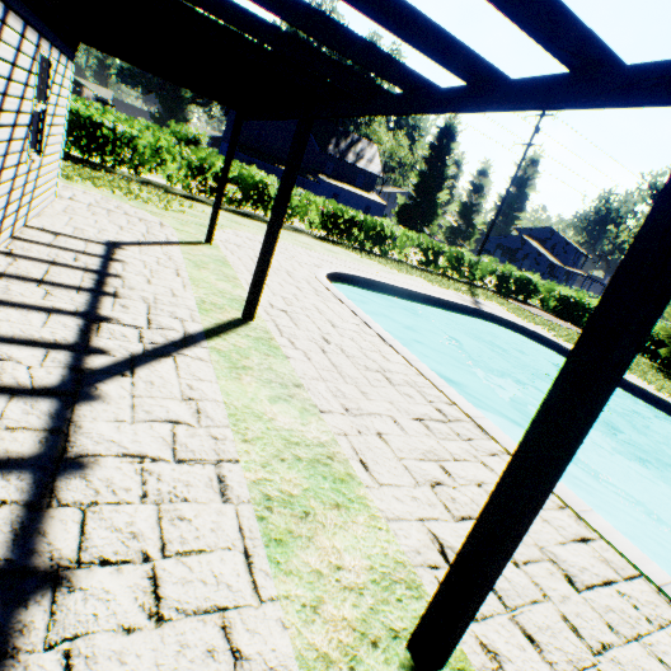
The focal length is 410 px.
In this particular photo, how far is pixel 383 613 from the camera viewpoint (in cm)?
239

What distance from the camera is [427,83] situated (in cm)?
327

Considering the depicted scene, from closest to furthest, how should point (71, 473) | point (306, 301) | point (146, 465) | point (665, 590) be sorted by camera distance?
point (71, 473), point (146, 465), point (665, 590), point (306, 301)

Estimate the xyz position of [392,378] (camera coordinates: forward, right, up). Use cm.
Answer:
(592, 84, -62)

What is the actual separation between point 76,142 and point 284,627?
59.7ft

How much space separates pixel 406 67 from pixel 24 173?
5789 millimetres

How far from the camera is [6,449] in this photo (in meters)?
2.60

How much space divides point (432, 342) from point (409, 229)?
130 ft

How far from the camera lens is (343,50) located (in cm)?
295

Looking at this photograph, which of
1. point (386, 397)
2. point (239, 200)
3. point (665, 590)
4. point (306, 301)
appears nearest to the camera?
point (665, 590)

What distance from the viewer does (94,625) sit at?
1872 millimetres

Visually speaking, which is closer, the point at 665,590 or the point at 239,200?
the point at 665,590

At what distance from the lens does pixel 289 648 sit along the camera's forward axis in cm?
204

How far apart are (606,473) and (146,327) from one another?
13582 millimetres

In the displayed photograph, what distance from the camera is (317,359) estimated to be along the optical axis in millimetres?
5628

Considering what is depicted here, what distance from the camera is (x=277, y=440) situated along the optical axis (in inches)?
142

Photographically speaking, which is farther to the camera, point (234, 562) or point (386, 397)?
point (386, 397)

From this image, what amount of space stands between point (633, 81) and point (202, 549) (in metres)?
3.17

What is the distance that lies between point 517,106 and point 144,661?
3285mm

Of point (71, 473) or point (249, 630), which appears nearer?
point (249, 630)

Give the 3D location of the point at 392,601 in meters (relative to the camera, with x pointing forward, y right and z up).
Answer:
(2.48, 0.35, -1.63)

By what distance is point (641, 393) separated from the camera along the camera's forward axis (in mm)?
12350

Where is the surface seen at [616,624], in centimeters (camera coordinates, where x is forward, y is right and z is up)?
(289, 206, -211)
